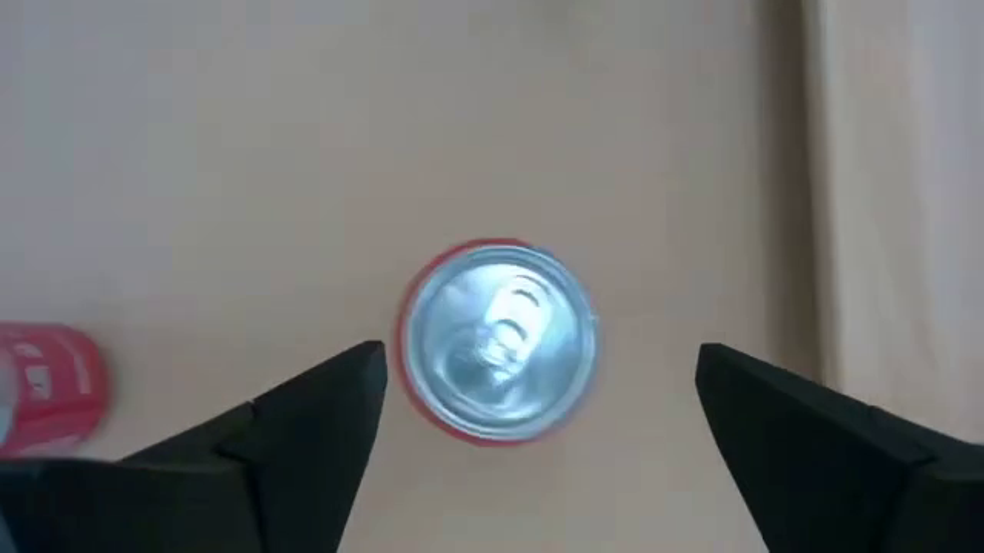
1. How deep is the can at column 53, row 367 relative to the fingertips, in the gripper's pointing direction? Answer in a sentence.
The remaining forward travel before the fingers are even with the can at column 53, row 367 is 8.7 cm.
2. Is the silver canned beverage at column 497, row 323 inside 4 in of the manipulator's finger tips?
Yes.
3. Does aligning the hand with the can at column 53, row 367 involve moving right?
No.
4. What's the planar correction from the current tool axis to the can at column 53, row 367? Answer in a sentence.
In the gripper frame, pointing the fingers straight at the can at column 53, row 367 calls for a shift of 19.9 cm to the left and 5.4 cm down.
